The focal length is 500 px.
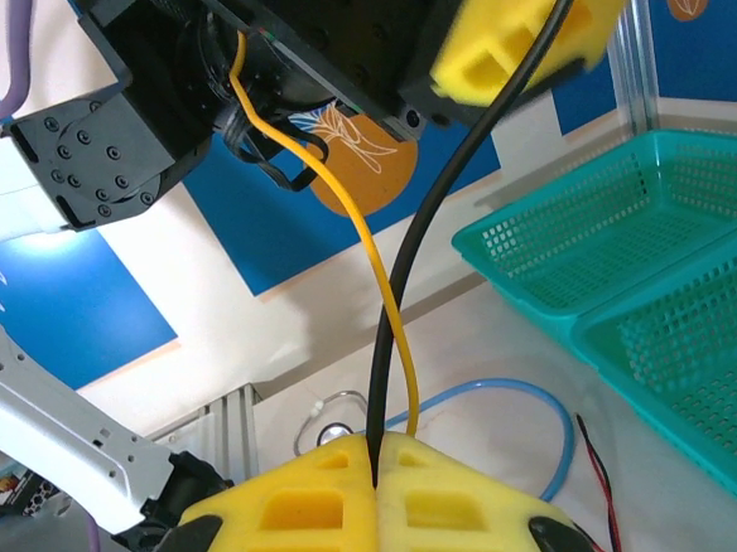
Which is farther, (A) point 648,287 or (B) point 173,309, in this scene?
(B) point 173,309

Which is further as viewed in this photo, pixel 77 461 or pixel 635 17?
pixel 635 17

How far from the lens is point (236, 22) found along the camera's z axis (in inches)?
5.53

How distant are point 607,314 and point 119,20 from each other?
0.417 meters

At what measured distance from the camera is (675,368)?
461mm

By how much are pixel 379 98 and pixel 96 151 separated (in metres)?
0.140

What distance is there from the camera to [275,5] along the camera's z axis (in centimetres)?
13.0

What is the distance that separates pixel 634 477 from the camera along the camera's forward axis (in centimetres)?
41.3

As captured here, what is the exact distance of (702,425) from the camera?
42.1 cm

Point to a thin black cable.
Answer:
[414, 232]

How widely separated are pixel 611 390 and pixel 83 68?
65.7 centimetres

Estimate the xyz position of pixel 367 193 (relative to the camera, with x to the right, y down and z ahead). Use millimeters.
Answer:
(-1, -117, 707)

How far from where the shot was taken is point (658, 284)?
443 millimetres

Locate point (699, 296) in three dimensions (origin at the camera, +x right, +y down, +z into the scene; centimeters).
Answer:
(30.6, 1.9, 45.4)

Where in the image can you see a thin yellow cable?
[371, 250]

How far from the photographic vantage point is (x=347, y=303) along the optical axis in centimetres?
76.5

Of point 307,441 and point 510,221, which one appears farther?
point 510,221

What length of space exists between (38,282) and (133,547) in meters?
0.393

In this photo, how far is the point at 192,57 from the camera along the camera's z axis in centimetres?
20.6
